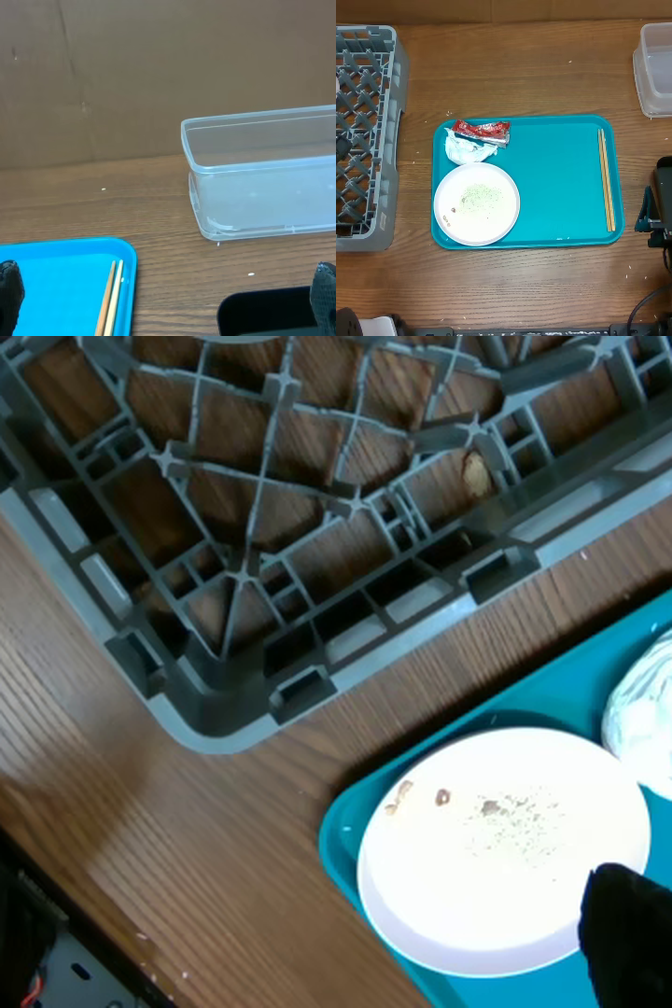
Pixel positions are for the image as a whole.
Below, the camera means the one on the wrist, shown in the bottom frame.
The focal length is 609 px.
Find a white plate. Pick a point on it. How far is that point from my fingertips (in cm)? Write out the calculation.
Where the fingertips would meet: pixel (288, 888), depth ≈ 9.5 cm
White plate: pixel (499, 868), depth ≈ 40.1 cm
Ahead = object depth − fingertip depth = 40.1 − 9.5 = 30.6 cm
Right of the fingertips ≈ 13.7 cm
Down from the fingertips ≈ 9.6 cm
Total distance = √(ahead² + right² + down²) = √(30.6² + 13.7² + 9.6²) = 34.9 cm
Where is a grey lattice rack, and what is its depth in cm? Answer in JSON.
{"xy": [312, 505], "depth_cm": 32.0}
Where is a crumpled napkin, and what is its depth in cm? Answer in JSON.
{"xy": [667, 700], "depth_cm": 34.6}
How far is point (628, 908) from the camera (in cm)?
8.3
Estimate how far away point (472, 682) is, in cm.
36.6
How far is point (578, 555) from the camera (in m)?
0.34
